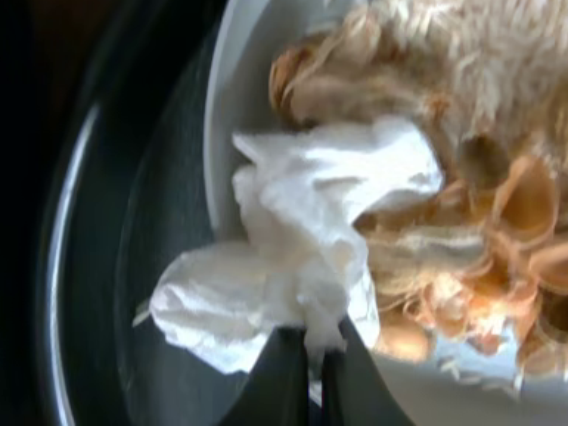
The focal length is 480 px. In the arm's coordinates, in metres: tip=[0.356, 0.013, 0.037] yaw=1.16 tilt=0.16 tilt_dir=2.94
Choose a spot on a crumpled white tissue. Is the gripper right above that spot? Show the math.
Crumpled white tissue: at (297, 242)
Going straight down, the gripper lands at: (321, 242)
Offset right in the image: about -0.003 m
Offset up in the image: about 0.017 m
Image right, in the arm's axes = (cos(yaw), sin(yaw)) = (cos(1.16), sin(1.16)) = (0.399, 0.917)
Image up, in the arm's axes = (-sin(yaw), cos(yaw)) = (-0.917, 0.399)
Move = offset right * image right + offset up * image up = -0.003 * (0.399, 0.917) + 0.017 * (-0.917, 0.399) = (-0.017, 0.004) m
New position = tip + move = (0.356, 0.013) + (-0.017, 0.004) = (0.339, 0.017) m
Distance to move = sqrt((-0.017)^2 + 0.004^2) = 0.017 m
Lined up (within 0.02 m)? 0.017 < 0.02, so yes
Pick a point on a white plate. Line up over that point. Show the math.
White plate: at (242, 58)
Going straight down, the gripper lands at: (321, 242)
Offset right in the image: about -0.017 m
Offset up in the image: about 0.050 m
Image right, in the arm's axes = (cos(yaw), sin(yaw)) = (cos(1.16), sin(1.16)) = (0.399, 0.917)
Image up, in the arm's axes = (-sin(yaw), cos(yaw)) = (-0.917, 0.399)
Move = offset right * image right + offset up * image up = -0.017 * (0.399, 0.917) + 0.050 * (-0.917, 0.399) = (-0.053, 0.004) m
New position = tip + move = (0.356, 0.013) + (-0.053, 0.004) = (0.303, 0.017) m
Distance to move = sqrt((-0.053)^2 + 0.004^2) = 0.053 m
Lined up before the move (within 0.02 m)? 0.053 >= 0.02, so no
